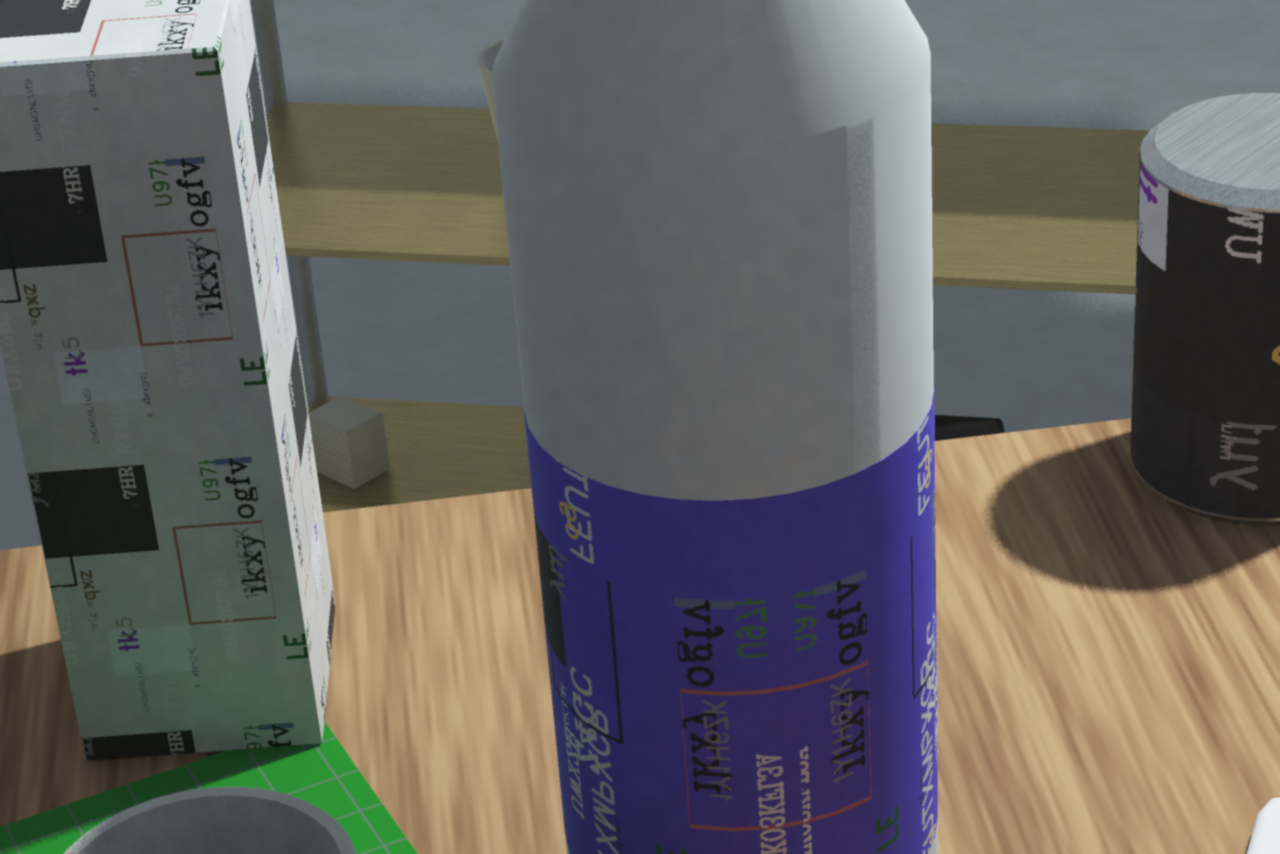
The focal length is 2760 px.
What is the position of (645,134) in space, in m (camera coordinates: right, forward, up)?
(0.001, 0.518, 0.055)

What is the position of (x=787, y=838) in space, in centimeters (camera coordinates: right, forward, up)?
(3.2, 60.0, -9.0)

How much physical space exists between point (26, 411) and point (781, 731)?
225 mm

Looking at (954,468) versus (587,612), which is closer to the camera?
(587,612)

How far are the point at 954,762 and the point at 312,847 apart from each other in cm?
20.8

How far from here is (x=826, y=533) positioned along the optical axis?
564 mm

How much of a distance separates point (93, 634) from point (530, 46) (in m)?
0.263

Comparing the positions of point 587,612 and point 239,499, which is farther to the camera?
point 239,499

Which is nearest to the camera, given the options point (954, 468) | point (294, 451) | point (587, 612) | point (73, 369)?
point (587, 612)

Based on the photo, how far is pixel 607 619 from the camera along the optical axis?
22.93 inches

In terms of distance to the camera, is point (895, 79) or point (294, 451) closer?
point (895, 79)

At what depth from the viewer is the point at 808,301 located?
53.6 cm

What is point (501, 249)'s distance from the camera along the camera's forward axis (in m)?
1.771

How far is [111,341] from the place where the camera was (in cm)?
68.6

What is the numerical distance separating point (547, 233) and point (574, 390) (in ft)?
0.112

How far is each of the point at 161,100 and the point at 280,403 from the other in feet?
0.316

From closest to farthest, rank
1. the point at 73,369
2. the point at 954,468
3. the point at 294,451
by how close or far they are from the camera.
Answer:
the point at 73,369
the point at 294,451
the point at 954,468

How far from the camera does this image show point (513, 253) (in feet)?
1.847

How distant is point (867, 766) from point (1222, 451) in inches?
9.67

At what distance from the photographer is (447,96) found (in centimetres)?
323.7

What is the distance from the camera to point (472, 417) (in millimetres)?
2080

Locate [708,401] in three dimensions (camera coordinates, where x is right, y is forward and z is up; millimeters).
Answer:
(14, 544, 5)

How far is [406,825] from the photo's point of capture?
720 millimetres
